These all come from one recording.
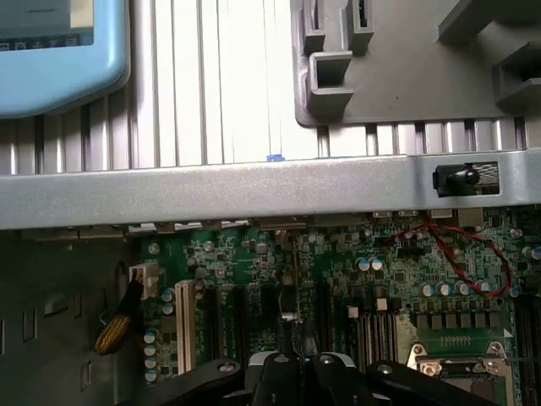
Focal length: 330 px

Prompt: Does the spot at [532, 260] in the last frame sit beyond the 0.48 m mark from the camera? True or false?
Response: false

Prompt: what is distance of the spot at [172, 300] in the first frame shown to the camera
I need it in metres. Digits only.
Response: 0.247

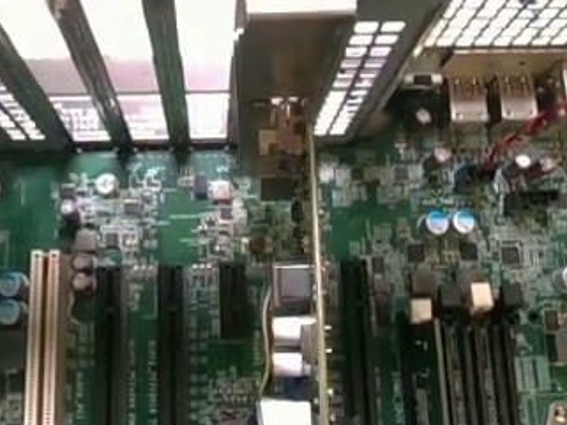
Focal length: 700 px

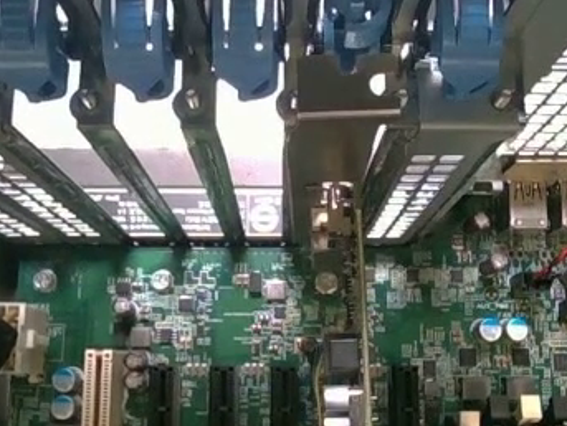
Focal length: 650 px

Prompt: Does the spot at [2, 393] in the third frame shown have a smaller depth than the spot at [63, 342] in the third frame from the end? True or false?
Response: false

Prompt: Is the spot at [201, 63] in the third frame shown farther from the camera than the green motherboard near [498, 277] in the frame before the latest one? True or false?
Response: false

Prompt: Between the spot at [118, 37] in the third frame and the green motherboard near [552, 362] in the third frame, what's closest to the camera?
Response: spot at [118, 37] in the third frame

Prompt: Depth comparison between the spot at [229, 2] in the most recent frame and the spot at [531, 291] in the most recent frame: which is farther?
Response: spot at [531, 291] in the most recent frame

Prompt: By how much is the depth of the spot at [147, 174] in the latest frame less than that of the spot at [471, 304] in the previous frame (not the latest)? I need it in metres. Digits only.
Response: 0.066

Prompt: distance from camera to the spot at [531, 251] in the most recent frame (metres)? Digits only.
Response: 0.231

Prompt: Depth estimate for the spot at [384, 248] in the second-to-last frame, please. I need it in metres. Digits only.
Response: 0.247

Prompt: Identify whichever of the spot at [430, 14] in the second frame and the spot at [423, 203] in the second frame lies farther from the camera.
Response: spot at [423, 203] in the second frame

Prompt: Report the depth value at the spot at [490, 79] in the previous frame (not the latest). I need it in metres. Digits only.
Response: 0.249

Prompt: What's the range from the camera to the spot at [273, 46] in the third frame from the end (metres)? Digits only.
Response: 0.268

